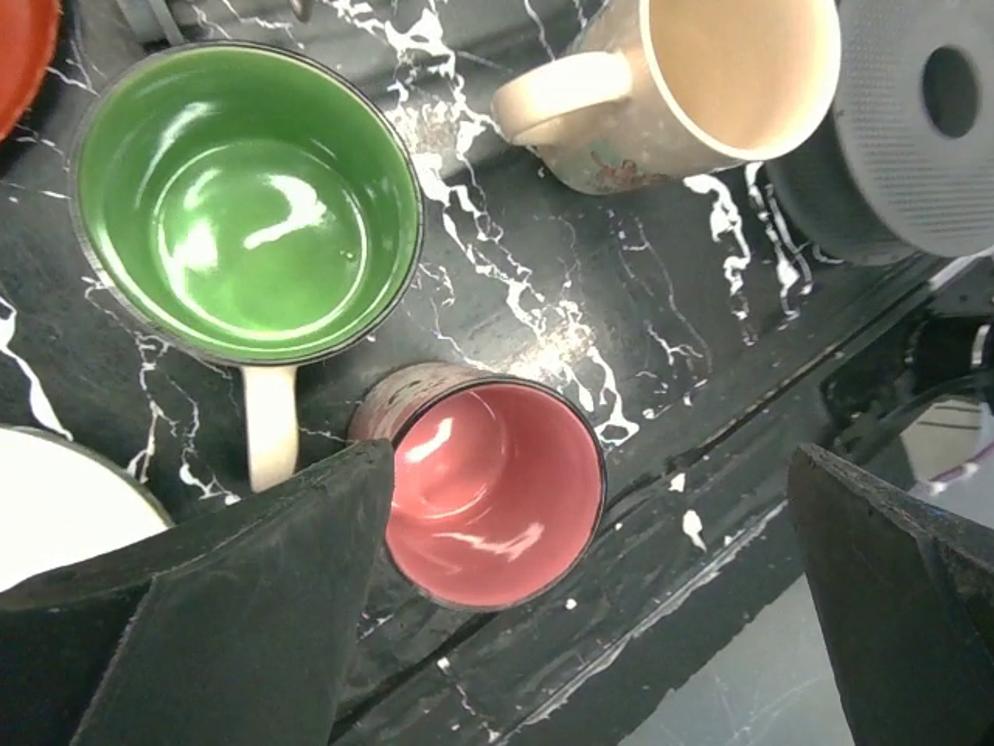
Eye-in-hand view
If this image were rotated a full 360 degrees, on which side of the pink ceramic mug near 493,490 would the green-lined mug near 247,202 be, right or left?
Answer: left
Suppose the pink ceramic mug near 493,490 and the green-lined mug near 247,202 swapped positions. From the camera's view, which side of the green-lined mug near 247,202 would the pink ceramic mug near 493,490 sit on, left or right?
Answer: left
